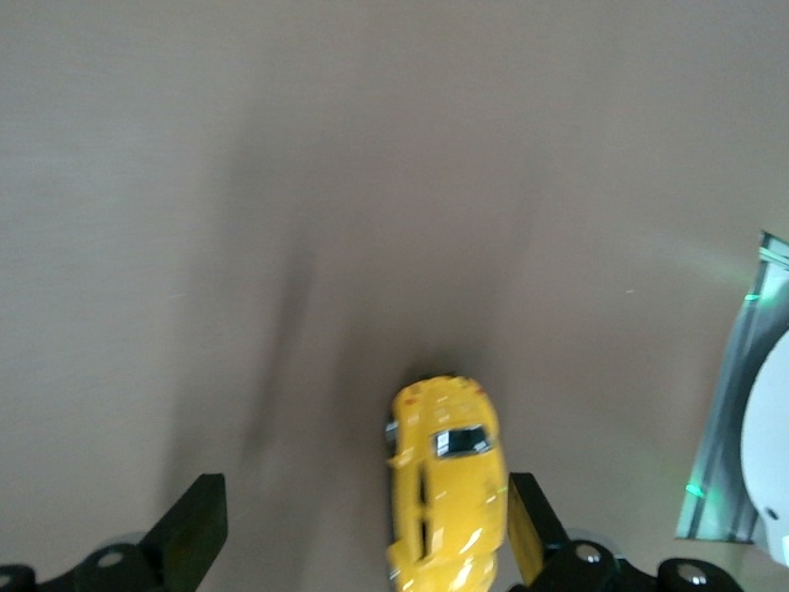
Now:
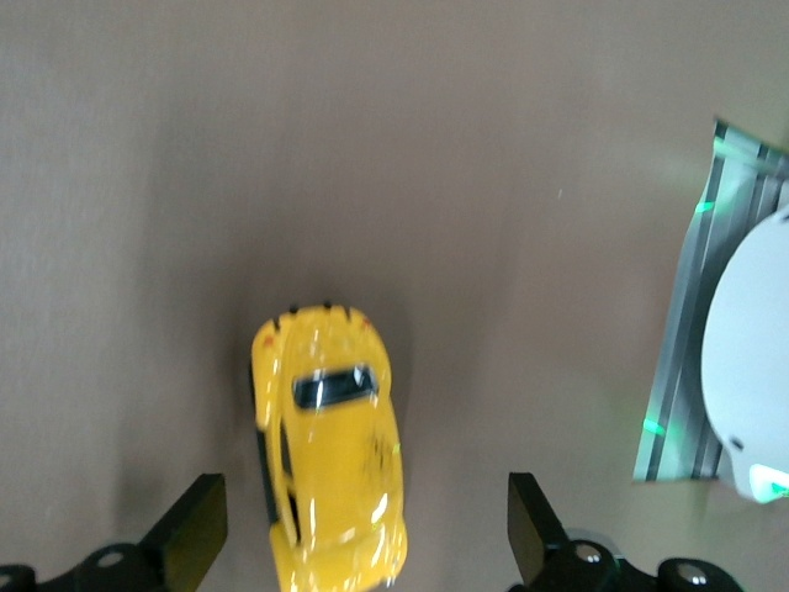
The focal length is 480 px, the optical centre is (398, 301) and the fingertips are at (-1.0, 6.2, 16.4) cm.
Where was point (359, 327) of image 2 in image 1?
[477, 394]
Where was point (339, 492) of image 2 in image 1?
[461, 522]
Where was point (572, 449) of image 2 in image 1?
[625, 504]
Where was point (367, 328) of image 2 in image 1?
[483, 396]
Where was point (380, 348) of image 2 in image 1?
[492, 412]
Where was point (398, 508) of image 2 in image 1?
[502, 538]
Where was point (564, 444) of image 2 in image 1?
[618, 499]
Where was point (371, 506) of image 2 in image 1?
[482, 535]
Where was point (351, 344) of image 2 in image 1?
[472, 407]
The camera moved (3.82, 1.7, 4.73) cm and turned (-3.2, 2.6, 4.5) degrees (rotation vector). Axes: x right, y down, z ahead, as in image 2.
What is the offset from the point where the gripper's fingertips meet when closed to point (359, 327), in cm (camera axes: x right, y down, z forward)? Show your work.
Same point in image 1: (477, 394)
Lens distortion: small
With the camera's turn undone = (477, 394) rotated by (3.2, -2.6, -4.5) degrees = (460, 360)
Disparity in x = 460 - 359 = 101 px
Pixels from centre = 460 - 398 = 62 px
Depth = (focal length * move right - pixels from centre * move ahead) / disparity = (480 * 3.82 - 62 * 4.73) / 101 = (1833.6 - 293.26) / 101 = 1540.34 / 101 = 15.3 cm
Right of the camera = (x - centre x) * depth / focal length = (359 - 398) * 15.3 / 480 = -1.2 cm
Down from the camera = (y - centre y) * depth / focal length = (327 - 301) * 15.3 / 480 = 0.8 cm
Offset = (right, down, depth) - fingertips = (-1.2, 0.8, 15.3) - (-1.0, 6.2, 16.4) = (-0.2, -5.4, -1.1) cm
If I closed now, would that point be between the fingertips? no
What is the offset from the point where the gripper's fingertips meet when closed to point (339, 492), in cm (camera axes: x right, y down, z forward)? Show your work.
Same point in image 1: (461, 522)
Lens distortion: small
With the camera's turn undone = (461, 522) rotated by (3.2, -2.6, -4.5) degrees = (453, 485)
Disparity in x = 453 - 339 = 114 px
Pixels from centre = 453 - 398 = 55 px
Depth = (focal length * move right - pixels from centre * move ahead) / disparity = (480 * 3.82 - 55 * 4.73) / 114 = (1833.6 - 260.15) / 114 = 1573.45 / 114 = 13.8 cm
Right of the camera = (x - centre x) * depth / focal length = (339 - 398) * 13.8 / 480 = -1.7 cm
Down from the camera = (y - centre y) * depth / focal length = (492 - 301) * 13.8 / 480 = 5.5 cm
Offset = (right, down, depth) - fingertips = (-1.7, 5.5, 13.8) - (-1.0, 6.2, 16.4) = (-0.7, -0.7, -2.6) cm
If I closed now, would that point be between the fingertips? maybe
